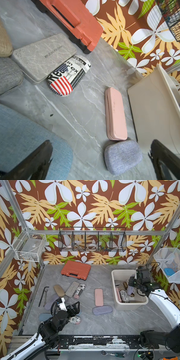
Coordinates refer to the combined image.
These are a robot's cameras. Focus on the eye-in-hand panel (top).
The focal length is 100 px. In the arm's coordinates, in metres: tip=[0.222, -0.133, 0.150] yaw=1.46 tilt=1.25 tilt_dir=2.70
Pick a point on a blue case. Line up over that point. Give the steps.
Blue case: at (4, 133)
Going straight down, the gripper lands at: (45, 158)
Offset right in the picture ≈ -0.069 m
Offset up in the picture ≈ 0.018 m
Picture right, in the arm's axes = (cos(yaw), sin(yaw)) = (cos(1.46), sin(1.46)) = (0.111, 0.994)
Picture up, in the arm's axes = (-sin(yaw), cos(yaw)) = (-0.994, 0.111)
Move = offset right * picture right + offset up * picture up = -0.069 * (0.111, 0.994) + 0.018 * (-0.994, 0.111) = (-0.026, -0.067) m
New position = tip + move = (0.222, -0.133) + (-0.026, -0.067) = (0.196, -0.200) m
Distance to move = sqrt((-0.026)^2 + (-0.067)^2) = 0.072 m
Already lined up (within 0.02 m)? 0.072 >= 0.02, so no
